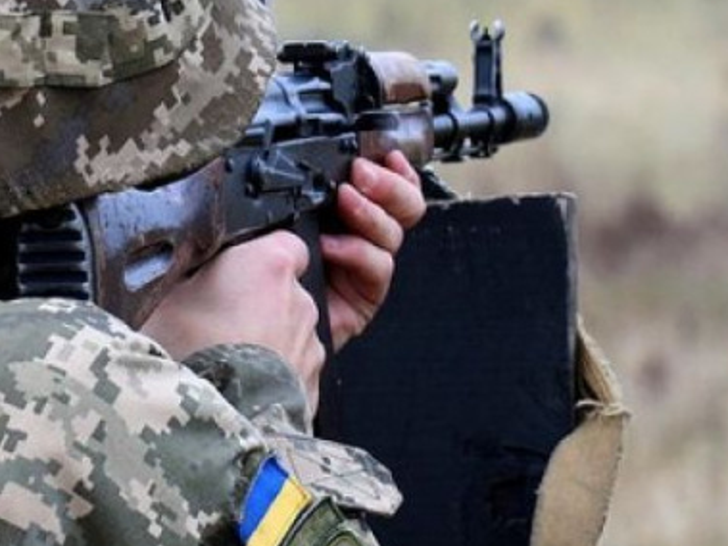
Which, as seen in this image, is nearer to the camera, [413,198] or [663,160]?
[413,198]

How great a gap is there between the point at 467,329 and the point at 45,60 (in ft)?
4.85

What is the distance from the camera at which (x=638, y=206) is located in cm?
1078

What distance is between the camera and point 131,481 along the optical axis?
5.71 ft

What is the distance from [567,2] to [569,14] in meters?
0.42

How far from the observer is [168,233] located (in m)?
2.29

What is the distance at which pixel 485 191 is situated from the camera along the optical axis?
1018 centimetres

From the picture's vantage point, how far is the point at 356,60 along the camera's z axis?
3.04m

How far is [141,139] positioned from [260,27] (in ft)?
0.69

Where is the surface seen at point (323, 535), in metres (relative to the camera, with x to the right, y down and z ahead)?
(-0.03, 0.20, 1.82)

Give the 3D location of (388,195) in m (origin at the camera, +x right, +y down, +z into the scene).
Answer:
(0.03, -0.10, 2.96)

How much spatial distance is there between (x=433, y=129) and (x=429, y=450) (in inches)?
17.4

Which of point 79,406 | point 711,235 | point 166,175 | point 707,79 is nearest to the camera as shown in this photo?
point 79,406

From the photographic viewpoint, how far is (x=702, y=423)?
787 centimetres

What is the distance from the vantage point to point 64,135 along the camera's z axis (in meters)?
1.97

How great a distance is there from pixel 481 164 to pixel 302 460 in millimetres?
8556

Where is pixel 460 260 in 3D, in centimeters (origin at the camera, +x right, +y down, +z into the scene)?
(13, -2, 329)

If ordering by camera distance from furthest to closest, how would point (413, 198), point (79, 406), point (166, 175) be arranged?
point (413, 198) → point (166, 175) → point (79, 406)

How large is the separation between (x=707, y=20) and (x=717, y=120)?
3498 millimetres

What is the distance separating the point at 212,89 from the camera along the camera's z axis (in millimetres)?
2094

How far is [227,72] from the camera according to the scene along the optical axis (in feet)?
6.93

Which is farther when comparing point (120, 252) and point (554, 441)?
point (554, 441)

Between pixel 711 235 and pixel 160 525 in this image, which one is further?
pixel 711 235
